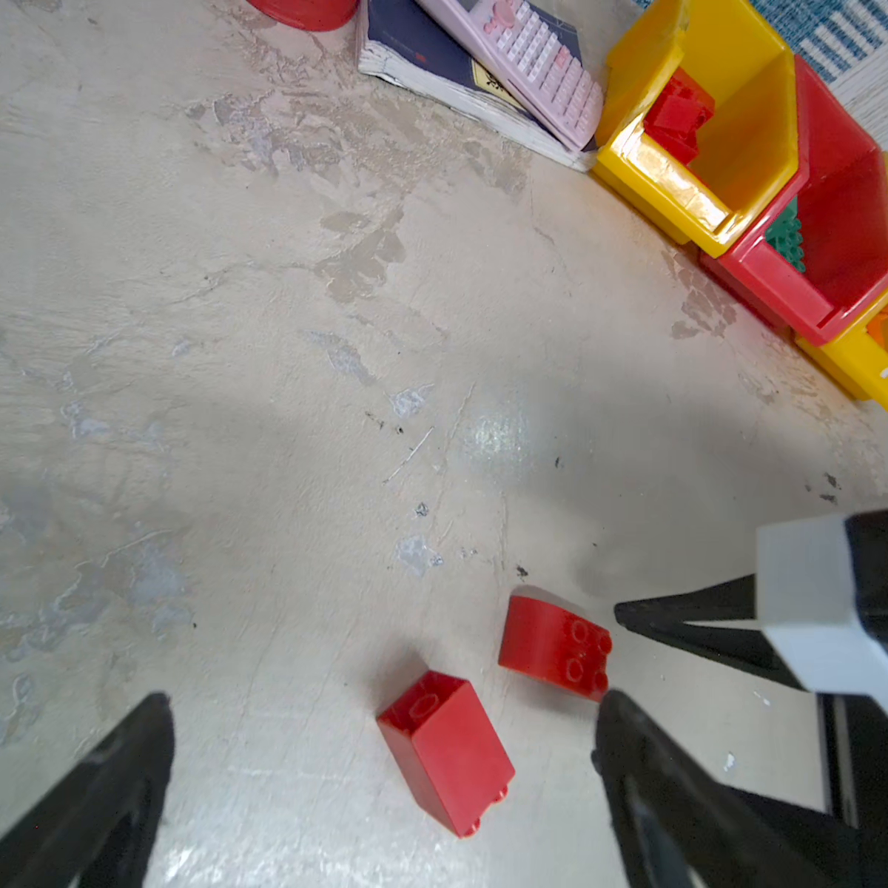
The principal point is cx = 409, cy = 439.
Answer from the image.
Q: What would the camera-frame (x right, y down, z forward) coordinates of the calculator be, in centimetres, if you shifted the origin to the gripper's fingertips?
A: (7.9, -29.3, 23.0)
